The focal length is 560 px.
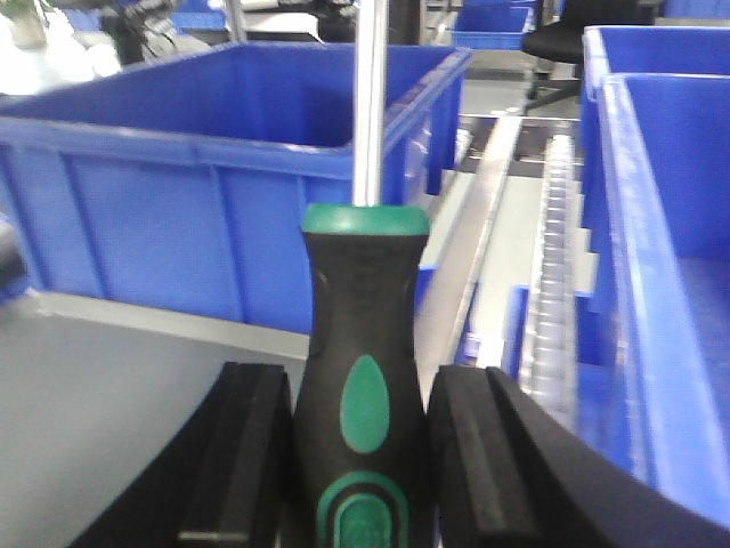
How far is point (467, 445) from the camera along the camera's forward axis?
9.0 cm

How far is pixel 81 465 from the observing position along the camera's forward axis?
0.351 meters

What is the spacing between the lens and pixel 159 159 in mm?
393

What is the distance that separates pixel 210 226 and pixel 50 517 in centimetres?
20.8

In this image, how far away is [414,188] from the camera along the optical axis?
58.0cm

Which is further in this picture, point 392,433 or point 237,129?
point 237,129

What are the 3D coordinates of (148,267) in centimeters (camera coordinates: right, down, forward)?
(-17.8, 0.9, 46.6)

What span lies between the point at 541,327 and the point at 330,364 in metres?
0.422

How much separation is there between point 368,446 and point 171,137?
1.122ft

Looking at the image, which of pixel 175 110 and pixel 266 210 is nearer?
pixel 266 210

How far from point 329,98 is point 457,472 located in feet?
2.556

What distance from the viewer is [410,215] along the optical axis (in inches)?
4.08

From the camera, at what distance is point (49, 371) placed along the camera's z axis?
0.433 metres

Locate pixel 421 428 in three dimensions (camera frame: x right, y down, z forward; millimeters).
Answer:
(10, 32, 104)

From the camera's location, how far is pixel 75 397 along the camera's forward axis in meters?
0.405

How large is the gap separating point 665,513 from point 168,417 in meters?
0.369

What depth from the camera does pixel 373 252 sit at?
3.97 inches

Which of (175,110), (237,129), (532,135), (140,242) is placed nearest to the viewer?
(140,242)

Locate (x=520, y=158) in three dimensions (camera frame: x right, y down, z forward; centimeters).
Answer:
(27.4, -17.4, 100.3)

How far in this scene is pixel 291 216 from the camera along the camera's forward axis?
1.305ft

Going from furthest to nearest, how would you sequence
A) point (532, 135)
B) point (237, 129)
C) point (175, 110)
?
point (532, 135), point (237, 129), point (175, 110)

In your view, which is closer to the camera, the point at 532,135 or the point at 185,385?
the point at 185,385

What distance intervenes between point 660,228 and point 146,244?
36.8 centimetres
